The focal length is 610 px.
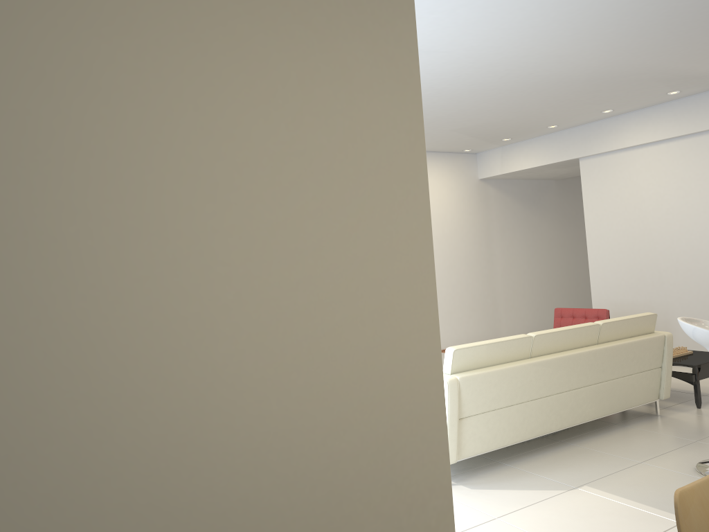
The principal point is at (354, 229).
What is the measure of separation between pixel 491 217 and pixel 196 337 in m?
9.00

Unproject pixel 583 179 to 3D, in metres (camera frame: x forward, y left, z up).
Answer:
(8.52, -3.18, 0.69)

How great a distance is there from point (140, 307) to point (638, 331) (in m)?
4.79

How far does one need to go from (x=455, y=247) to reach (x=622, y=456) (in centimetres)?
550

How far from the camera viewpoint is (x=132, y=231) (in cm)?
159

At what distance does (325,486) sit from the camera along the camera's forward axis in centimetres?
182

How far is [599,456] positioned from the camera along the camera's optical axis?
4497 mm

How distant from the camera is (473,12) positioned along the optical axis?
419 centimetres

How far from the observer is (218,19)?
177cm

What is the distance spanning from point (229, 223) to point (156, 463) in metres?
0.66

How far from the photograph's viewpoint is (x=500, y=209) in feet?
34.0

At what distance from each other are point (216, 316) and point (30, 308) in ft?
1.50

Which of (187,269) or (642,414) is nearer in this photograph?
(187,269)

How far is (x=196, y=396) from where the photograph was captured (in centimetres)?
165

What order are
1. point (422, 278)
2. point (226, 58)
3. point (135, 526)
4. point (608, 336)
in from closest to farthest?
point (135, 526), point (226, 58), point (422, 278), point (608, 336)

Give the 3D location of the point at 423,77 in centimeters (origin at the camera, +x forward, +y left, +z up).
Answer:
(565, -64, 140)

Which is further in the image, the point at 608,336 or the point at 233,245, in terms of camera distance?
the point at 608,336

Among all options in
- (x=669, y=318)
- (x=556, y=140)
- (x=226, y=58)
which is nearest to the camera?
(x=226, y=58)

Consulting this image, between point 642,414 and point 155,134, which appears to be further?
point 642,414

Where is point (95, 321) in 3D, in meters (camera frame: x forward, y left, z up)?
(1.53, 0.65, -0.23)

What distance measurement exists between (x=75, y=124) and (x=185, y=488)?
98 cm

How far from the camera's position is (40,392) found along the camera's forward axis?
146cm

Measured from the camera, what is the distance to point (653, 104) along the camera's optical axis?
7.46m
